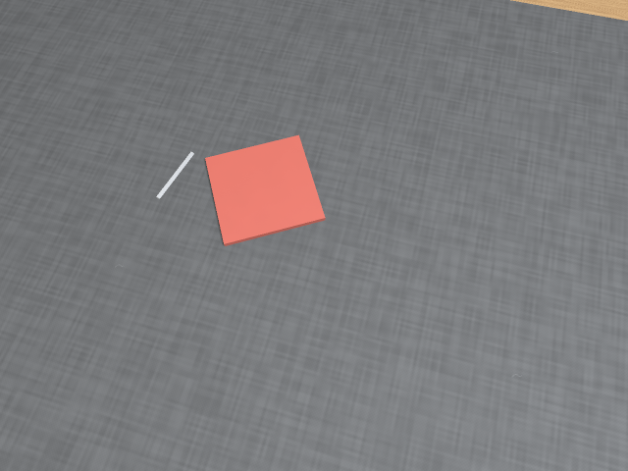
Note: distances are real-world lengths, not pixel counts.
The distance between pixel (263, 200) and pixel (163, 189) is 84mm.
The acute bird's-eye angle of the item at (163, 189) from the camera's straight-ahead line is 33 deg.
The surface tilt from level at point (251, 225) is 0 deg.
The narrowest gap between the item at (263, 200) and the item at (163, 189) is 12mm.
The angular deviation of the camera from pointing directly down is 24 deg.
